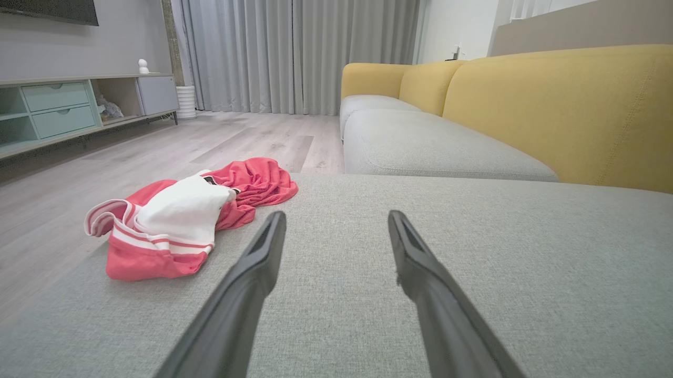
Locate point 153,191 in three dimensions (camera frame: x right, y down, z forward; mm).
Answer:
(-222, -10, 307)

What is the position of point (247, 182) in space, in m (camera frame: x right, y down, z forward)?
(-0.128, -0.025, 0.371)

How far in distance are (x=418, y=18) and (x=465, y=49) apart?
65.25 inches

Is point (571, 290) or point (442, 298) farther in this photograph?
point (571, 290)

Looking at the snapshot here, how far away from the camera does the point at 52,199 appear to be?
3.746 feet

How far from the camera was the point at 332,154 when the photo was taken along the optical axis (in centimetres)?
196.4

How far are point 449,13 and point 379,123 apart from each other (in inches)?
79.59

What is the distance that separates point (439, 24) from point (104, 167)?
10.109ft

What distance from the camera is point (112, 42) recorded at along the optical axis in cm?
217.4

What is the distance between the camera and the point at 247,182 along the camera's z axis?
37.1cm

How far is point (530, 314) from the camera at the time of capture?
208 mm

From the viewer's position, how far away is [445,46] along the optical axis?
239.2cm

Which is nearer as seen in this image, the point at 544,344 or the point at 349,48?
the point at 544,344

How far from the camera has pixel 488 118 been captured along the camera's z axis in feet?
3.712

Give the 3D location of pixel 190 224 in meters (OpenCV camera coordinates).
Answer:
(-0.154, 0.026, 0.267)

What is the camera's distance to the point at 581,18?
991 millimetres

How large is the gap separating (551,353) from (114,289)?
0.368m

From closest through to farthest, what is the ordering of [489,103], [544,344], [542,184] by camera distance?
[544,344] → [542,184] → [489,103]

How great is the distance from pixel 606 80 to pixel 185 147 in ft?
7.585

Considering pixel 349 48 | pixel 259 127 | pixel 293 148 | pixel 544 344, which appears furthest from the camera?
pixel 349 48

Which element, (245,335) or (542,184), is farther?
(542,184)

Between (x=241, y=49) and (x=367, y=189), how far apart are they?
3.791 metres

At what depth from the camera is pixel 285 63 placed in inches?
135.40
